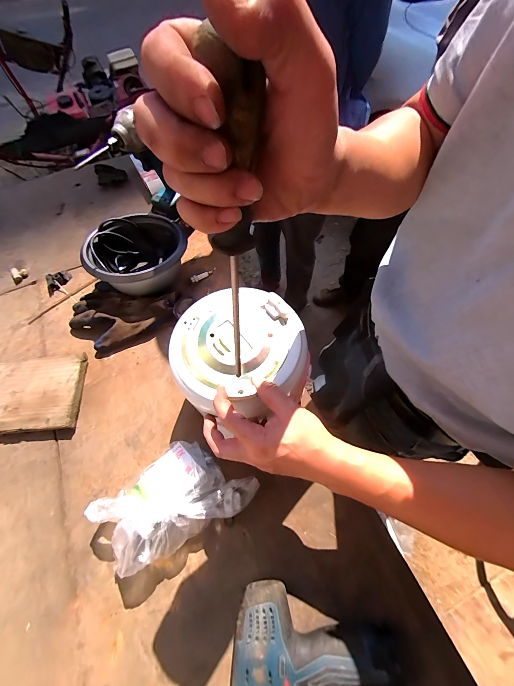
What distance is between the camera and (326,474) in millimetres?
286

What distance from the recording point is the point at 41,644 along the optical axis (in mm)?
355

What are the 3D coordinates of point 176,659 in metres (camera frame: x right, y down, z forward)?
(-0.098, 0.383, 0.343)

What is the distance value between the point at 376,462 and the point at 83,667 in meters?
0.43

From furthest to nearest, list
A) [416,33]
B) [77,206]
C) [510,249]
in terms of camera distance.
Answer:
1. [416,33]
2. [77,206]
3. [510,249]

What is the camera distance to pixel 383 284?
0.39 metres

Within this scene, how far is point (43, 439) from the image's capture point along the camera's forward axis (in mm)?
474

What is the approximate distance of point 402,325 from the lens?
34.2cm

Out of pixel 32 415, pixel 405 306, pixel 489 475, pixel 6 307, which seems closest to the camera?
pixel 489 475

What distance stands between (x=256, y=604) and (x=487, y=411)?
0.33m

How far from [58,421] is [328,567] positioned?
0.46 meters

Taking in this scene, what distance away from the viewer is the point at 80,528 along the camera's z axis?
409 millimetres

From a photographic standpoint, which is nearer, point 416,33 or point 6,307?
point 6,307

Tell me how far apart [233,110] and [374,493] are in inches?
12.49

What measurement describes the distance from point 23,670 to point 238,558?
0.924ft

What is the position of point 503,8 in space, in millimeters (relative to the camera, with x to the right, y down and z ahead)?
(182, -246, 208)

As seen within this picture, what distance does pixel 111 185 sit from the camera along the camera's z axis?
783 mm

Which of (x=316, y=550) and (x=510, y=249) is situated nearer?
(x=510, y=249)

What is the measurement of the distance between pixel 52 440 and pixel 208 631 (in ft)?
1.18

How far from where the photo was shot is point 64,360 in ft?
1.70

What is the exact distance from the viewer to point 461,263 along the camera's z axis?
0.922 ft

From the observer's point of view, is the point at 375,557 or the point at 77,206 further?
the point at 77,206

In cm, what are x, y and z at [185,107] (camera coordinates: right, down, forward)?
(-3.1, -10.1, 12.1)
